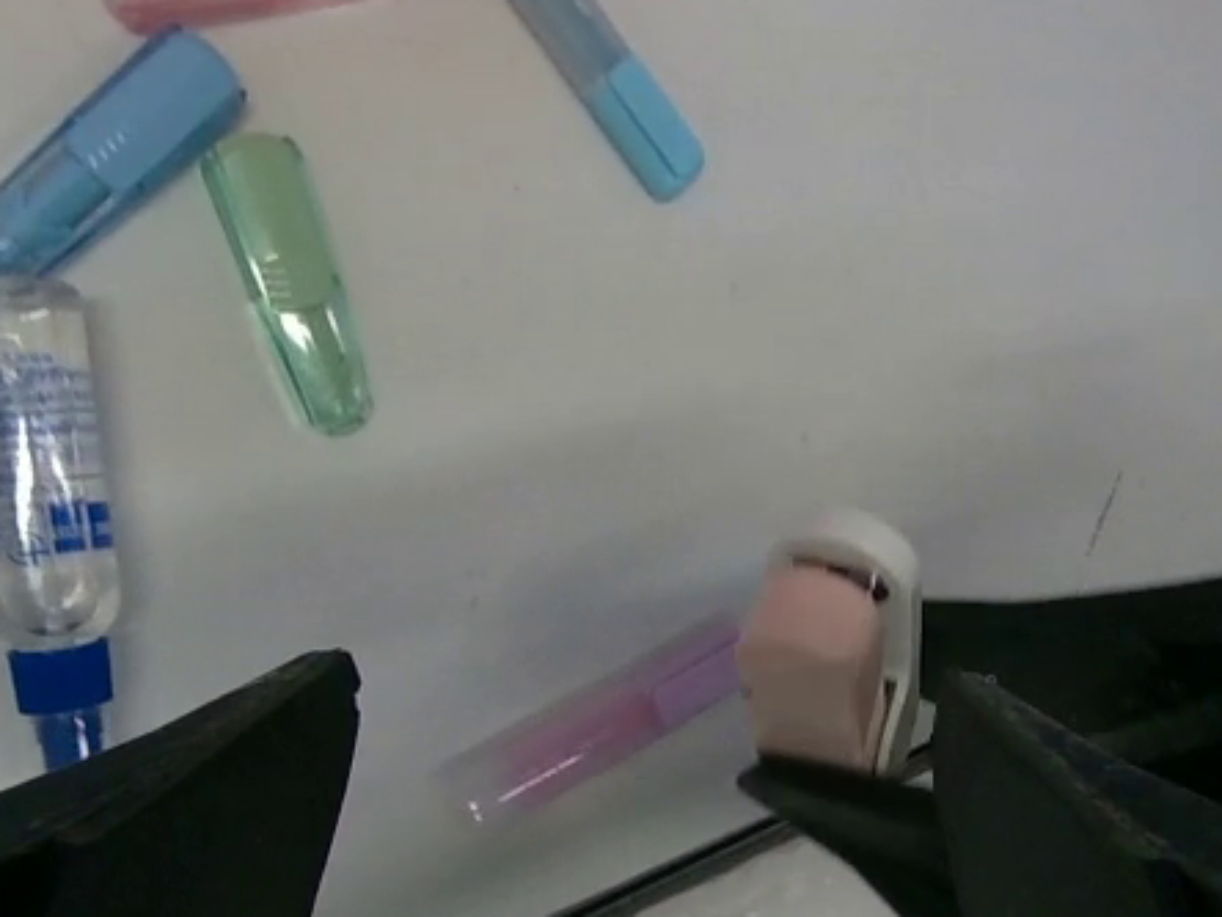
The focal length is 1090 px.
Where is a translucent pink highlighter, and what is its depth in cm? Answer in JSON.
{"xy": [598, 722], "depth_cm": 36.9}
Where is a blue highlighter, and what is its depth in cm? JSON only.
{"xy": [103, 150], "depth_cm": 27.6}
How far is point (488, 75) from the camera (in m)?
0.343
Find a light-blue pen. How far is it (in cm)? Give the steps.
Position in the image: (579, 39)
Endpoints: (550, 60), (606, 19)
Size in the image = sqrt((606 - 550)^2 + (60 - 19)^2) = 69 px
True size ≈ 2.2 cm
Depth = focal length * true size / size in the image = 1090 * 2.2 / 69 = 34.8 cm
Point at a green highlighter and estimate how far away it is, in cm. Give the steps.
Position in the image: (290, 282)
Endpoints: (241, 133), (344, 432)
Size in the image = sqrt((344 - 241)^2 + (432 - 133)^2) = 316 px
True size ≈ 8.6 cm
Depth = focal length * true size / size in the image = 1090 * 8.6 / 316 = 29.7 cm
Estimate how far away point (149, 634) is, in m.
0.297
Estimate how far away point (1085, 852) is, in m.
0.091
